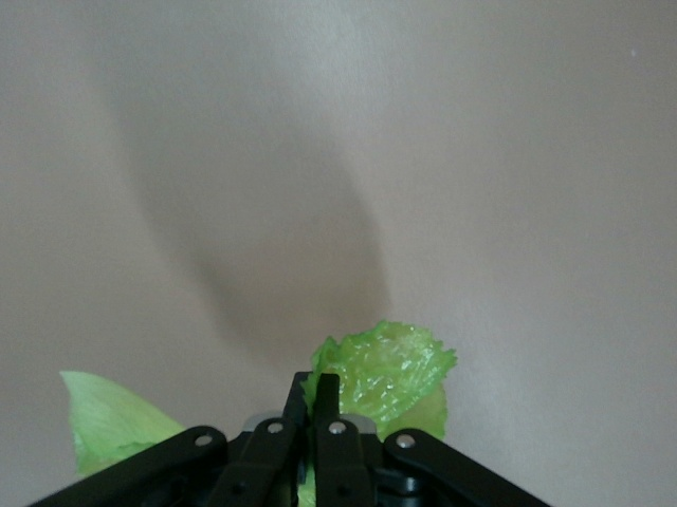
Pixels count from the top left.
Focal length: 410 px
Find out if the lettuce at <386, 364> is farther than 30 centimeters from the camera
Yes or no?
no
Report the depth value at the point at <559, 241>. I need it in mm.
268 millimeters
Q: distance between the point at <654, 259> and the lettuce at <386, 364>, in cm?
21.9 centimeters
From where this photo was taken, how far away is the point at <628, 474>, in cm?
29.5 centimeters
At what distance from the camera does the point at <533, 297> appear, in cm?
27.5 centimeters
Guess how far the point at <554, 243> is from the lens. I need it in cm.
26.8 centimeters
